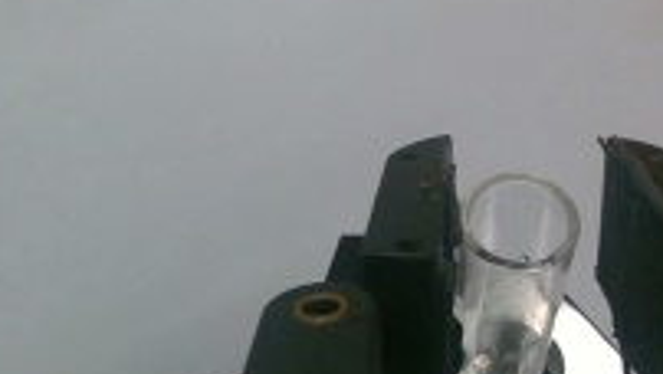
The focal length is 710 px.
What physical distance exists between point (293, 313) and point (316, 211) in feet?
0.512

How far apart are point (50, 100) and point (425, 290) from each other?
0.221 m

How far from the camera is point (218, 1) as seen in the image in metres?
0.297

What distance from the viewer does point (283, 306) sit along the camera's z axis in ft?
0.245

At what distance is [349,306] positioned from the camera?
73 millimetres

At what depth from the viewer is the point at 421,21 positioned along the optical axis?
0.936 ft

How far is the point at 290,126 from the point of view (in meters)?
0.252

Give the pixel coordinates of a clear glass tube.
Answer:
[513,270]

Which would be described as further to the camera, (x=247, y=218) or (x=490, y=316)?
(x=247, y=218)

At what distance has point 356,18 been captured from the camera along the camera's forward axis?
11.32 inches

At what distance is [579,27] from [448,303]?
0.763ft

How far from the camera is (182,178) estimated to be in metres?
0.240

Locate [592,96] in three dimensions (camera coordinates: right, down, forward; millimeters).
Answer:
(97, -34, 255)

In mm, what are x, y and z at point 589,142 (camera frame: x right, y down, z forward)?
(91, -16, 240)

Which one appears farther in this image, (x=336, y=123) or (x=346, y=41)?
(x=346, y=41)

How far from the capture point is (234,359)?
0.200 meters

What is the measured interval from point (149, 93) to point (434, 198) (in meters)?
0.196

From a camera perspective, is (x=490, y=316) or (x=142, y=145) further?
(x=142, y=145)
